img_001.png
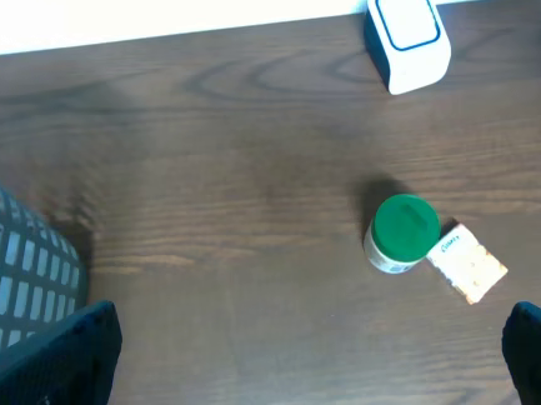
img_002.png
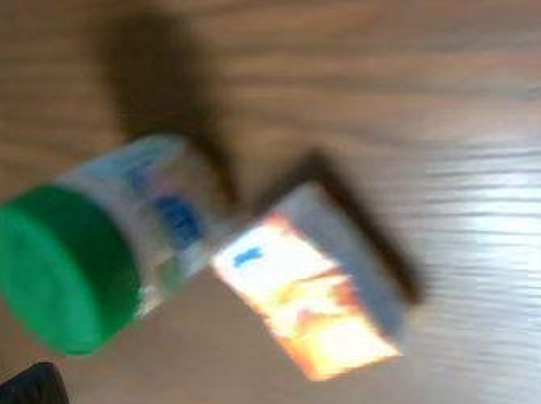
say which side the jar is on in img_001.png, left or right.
right

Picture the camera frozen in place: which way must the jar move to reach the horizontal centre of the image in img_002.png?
right

